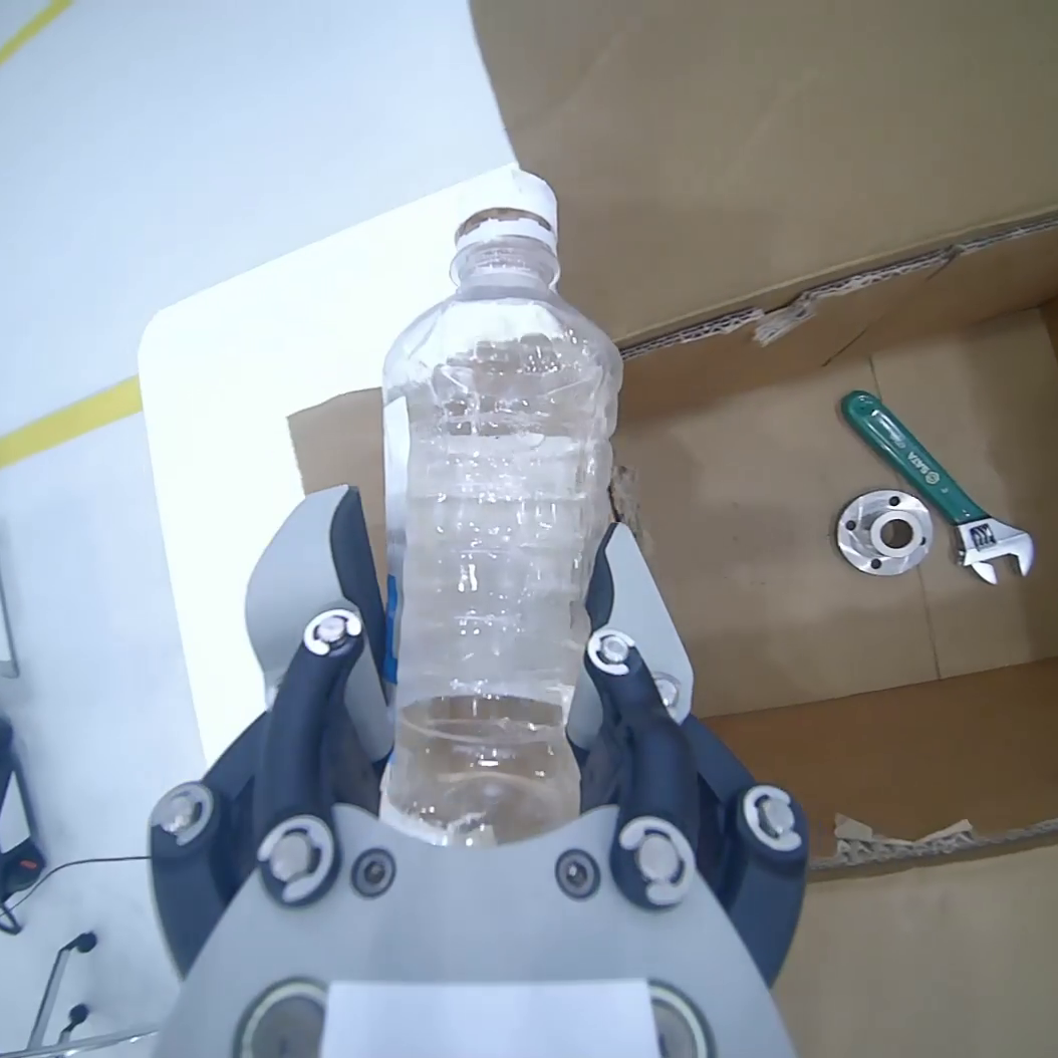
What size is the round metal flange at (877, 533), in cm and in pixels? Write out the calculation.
Actual size ≈ 5.8 cm
Opposite edges: (836, 533), (933, 533)
Size in pixels = 933 − 836 = 97 px
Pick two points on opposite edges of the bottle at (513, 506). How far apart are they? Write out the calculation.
Actual size ≈ 5.5 cm
Opposite edges: (387, 506), (609, 507)
Size in pixels = √((609 − 387)² + (507 − 506)²) = 222 px
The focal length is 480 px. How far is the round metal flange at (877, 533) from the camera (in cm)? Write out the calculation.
Depth = focal length × actual size / size in pixels = 480 × 5.8 / 97 = 28.7 cm
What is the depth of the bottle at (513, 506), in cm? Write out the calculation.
Depth = focal length × actual size / size in pixels = 480 × 5.5 / 222 = 11.9 cm
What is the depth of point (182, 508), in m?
0.476
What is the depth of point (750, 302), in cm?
19.1
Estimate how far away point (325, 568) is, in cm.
9.7
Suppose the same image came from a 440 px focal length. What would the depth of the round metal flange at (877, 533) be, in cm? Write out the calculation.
Depth = focal length × actual size / size in pixels = 440 × 5.8 / 97 = 26.3 cm
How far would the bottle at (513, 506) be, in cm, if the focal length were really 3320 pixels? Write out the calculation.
Depth = focal length × actual size / size in pixels = 3320 × 5.5 / 222 = 82.3 cm
